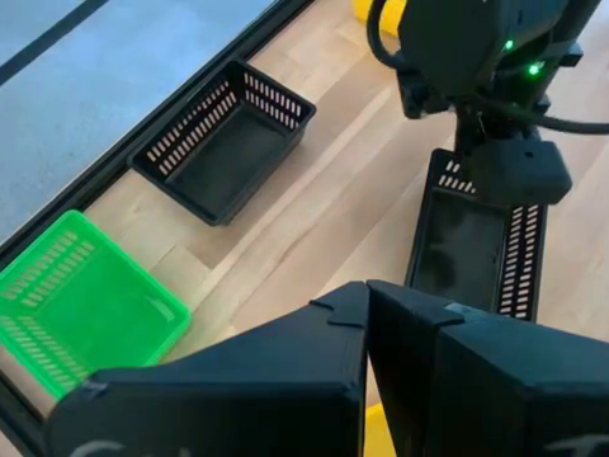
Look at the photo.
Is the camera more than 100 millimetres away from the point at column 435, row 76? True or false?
true

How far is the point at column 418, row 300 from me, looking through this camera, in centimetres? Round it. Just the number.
8

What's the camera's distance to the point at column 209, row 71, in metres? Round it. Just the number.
0.47

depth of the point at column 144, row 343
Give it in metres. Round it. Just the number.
0.39

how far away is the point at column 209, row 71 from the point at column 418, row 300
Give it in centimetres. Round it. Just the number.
46

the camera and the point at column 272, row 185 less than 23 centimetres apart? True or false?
false

